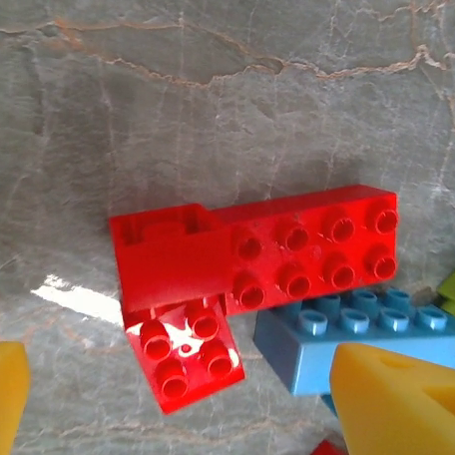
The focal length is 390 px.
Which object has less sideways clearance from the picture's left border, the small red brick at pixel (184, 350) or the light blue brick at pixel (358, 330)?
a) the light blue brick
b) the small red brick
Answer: b)
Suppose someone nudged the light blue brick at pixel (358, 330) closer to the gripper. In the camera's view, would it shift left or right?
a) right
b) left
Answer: b)
